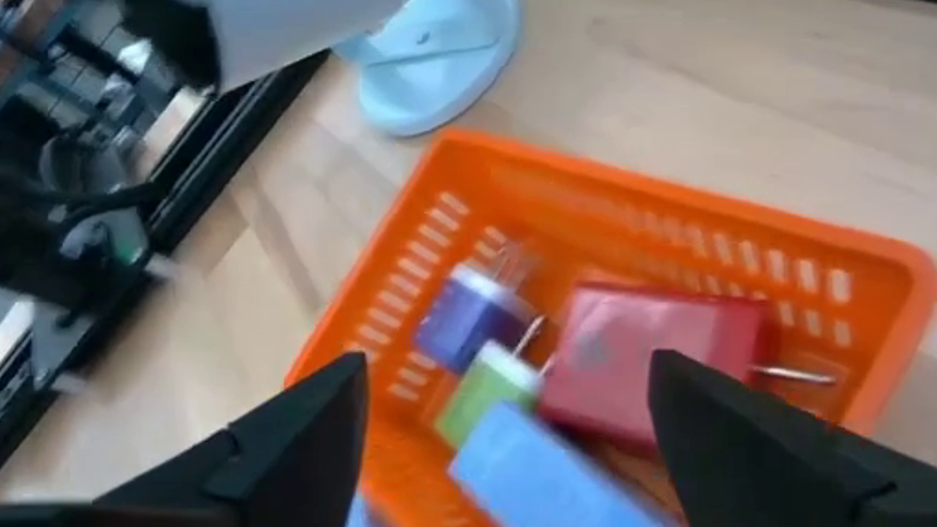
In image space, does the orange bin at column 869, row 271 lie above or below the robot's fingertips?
Above.
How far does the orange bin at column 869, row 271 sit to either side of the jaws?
7.5 centimetres to the right.
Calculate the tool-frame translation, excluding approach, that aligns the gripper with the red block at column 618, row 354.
3.5 centimetres to the right, then 2.6 centimetres down.
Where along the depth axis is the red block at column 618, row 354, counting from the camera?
Approx. 17.2 centimetres.
